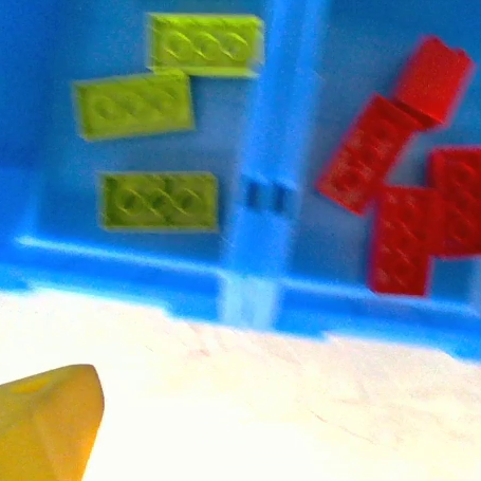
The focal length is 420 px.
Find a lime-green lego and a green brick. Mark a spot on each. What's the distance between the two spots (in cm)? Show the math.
Lime-green lego: pixel (141, 201), depth ≈ 23.6 cm
Green brick: pixel (202, 44), depth ≈ 24.2 cm
Offset in the image plane ≈ 9.8 cm
Depth offset = 24.2 - 23.6 = 0.6 cm
Total distance = √(offset in the image plane² + depth offset²) = √(9.8² + 0.6²) = 9.8 cm
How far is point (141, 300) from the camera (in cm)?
20.9
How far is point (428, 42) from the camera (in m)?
0.232
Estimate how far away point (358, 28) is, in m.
0.255
